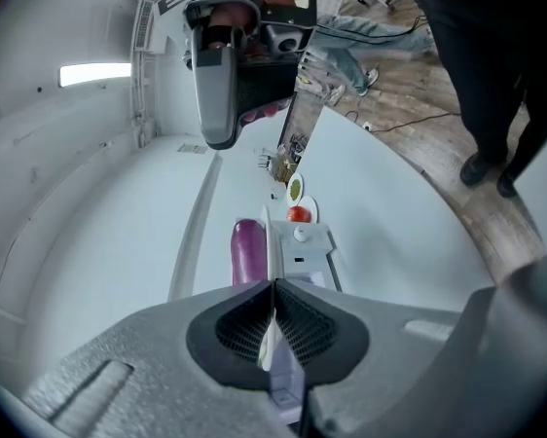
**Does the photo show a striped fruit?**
no

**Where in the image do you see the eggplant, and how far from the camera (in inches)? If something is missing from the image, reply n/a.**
(249,251), 5.7 inches

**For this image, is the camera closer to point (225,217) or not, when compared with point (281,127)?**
yes

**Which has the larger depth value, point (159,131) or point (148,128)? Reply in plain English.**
Comparing how far point (159,131) and point (148,128) are from the camera, the farther is point (159,131).

